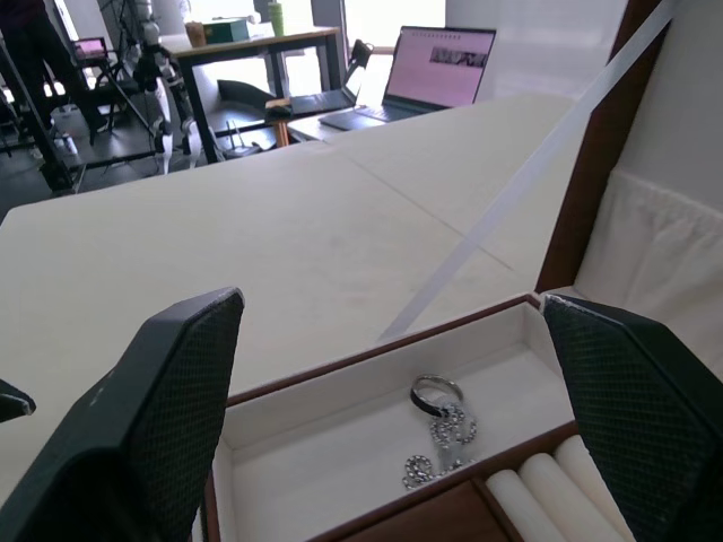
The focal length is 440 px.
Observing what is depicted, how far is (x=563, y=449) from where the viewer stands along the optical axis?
0.482 feet

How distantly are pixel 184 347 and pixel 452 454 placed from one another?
0.444 feet

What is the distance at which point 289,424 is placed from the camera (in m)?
0.188

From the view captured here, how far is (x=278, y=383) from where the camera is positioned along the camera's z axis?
0.601 ft

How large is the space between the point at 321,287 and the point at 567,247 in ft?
0.584

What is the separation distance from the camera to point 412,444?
0.183 m

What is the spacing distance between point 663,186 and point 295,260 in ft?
0.861

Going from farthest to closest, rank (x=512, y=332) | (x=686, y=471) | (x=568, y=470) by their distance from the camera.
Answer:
1. (x=512, y=332)
2. (x=568, y=470)
3. (x=686, y=471)

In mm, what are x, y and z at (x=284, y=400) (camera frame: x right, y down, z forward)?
(-31, 54, 183)

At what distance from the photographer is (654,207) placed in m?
0.177

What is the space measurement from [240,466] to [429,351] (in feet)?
0.309

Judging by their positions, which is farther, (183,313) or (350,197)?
(350,197)

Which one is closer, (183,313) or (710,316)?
(183,313)

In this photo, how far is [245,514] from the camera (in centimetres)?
16.2

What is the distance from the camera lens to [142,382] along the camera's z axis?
6.1cm

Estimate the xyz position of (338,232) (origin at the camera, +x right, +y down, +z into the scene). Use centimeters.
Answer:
(-2.0, -3.4, 40.4)

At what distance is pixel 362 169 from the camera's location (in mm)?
529
